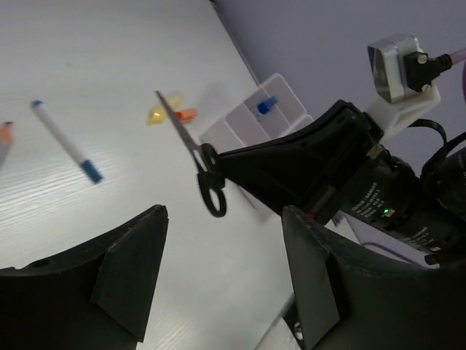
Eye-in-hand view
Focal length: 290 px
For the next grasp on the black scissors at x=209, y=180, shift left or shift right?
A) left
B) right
A

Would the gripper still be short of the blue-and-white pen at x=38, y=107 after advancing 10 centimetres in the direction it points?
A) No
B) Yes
B

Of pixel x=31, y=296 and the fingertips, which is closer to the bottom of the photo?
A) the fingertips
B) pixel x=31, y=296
B

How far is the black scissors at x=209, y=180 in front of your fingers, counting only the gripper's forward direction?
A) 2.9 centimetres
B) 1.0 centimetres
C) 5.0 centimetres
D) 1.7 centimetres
C

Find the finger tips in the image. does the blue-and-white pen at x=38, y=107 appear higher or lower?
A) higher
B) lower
A

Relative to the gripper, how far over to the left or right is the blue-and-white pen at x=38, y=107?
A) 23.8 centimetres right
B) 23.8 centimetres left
B

